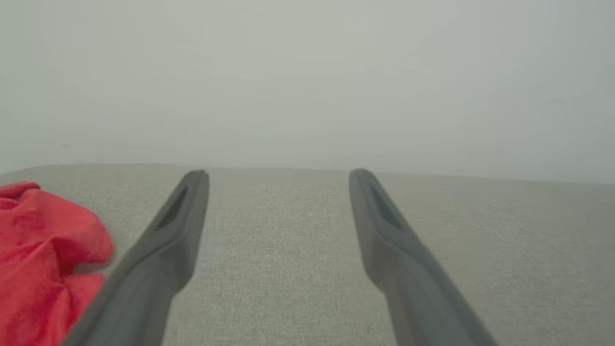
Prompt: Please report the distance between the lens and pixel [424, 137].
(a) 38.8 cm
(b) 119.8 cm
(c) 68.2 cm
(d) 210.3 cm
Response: (c) 68.2 cm

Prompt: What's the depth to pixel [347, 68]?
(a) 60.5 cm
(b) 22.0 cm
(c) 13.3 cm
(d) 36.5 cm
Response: (a) 60.5 cm

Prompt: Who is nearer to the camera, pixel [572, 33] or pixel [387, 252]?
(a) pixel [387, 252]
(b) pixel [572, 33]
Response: (a) pixel [387, 252]

